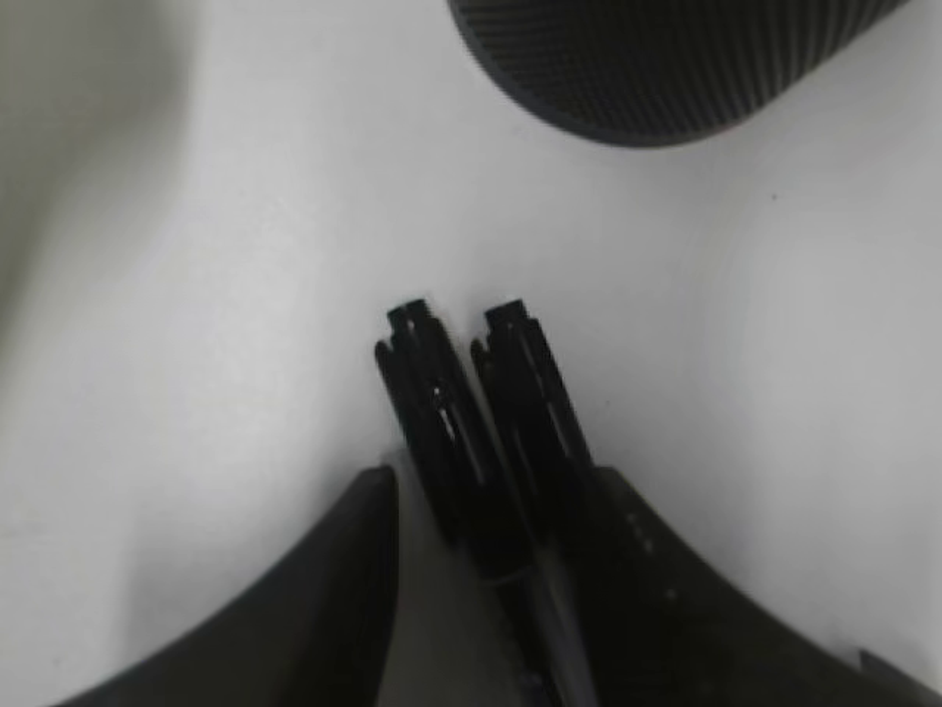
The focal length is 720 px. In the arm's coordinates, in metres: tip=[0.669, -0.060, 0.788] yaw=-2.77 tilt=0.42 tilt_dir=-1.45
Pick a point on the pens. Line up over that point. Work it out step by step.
Pens: pixel (442, 427)
Spot straight below the gripper: (487, 540)
Offset right in the image ≈ -0.008 m
Offset up in the image ≈ 0.019 m
Image right, in the arm's axes = (cos(yaw), sin(yaw)) = (cos(-2.77), sin(-2.77)) = (-0.932, -0.363)
Image up, in the arm's axes = (-sin(yaw), cos(yaw)) = (0.363, -0.932)
Move = offset right × image right + offset up × image up = -0.008 × (-0.932, -0.363) + 0.019 × (0.363, -0.932) = (0.014, -0.015) m
New position = tip + move = (0.669, -0.060) + (0.014, -0.015) = (0.683, -0.075) m
Distance to move = √(0.014² + (-0.015)²) = 0.021 m
Lined up already (within 0.02 m)? 0.021 ≥ 0.02, so no
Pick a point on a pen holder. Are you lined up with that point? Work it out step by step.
Pen holder: pixel (677, 59)
Spot straight below the gripper: (487, 540)
Offset right in the image ≈ 0.023 m
Offset up in the image ≈ 0.073 m
Image right, in the arm's axes = (cos(yaw), sin(yaw)) = (cos(-2.77), sin(-2.77)) = (-0.932, -0.363)
Image up, in the arm's axes = (-sin(yaw), cos(yaw)) = (0.363, -0.932)
Move = offset right × image right + offset up × image up = 0.023 × (-0.932, -0.363) + 0.073 × (0.363, -0.932) = (0.005, -0.076) m
New position = tip + move = (0.669, -0.060) + (0.005, -0.076) = (0.674, -0.136) m
Distance to move = √(0.005² + (-0.076)²) = 0.076 m
Lined up (within 0.02 m)? 0.076 ≥ 0.02, so no
